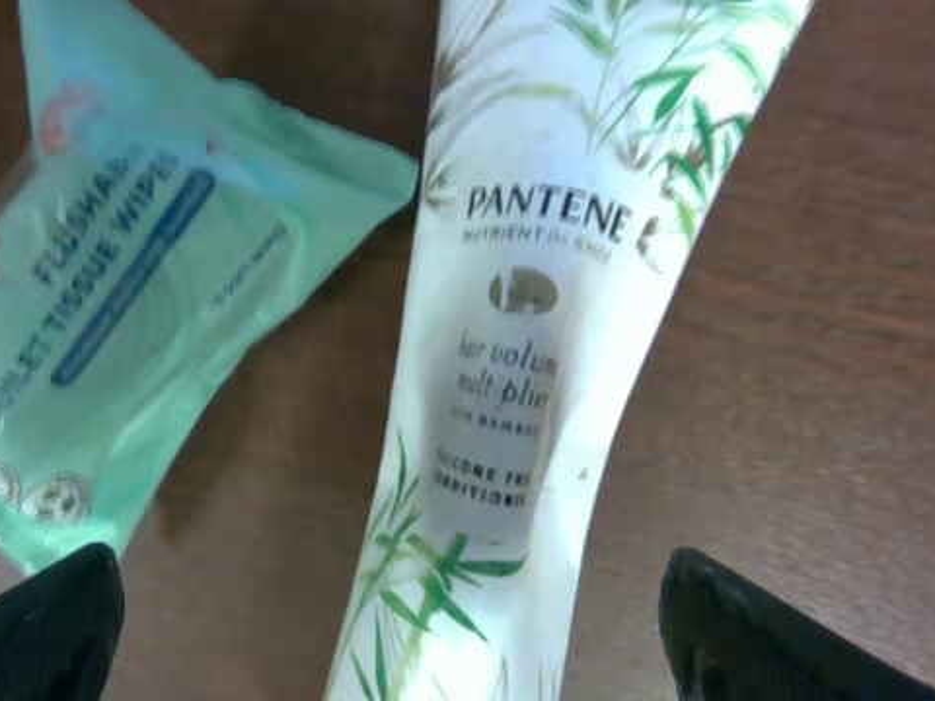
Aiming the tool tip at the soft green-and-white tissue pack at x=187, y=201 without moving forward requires 3.7 cm to the left and 4.7 cm up.
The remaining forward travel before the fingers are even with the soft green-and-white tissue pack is 4.6 cm.
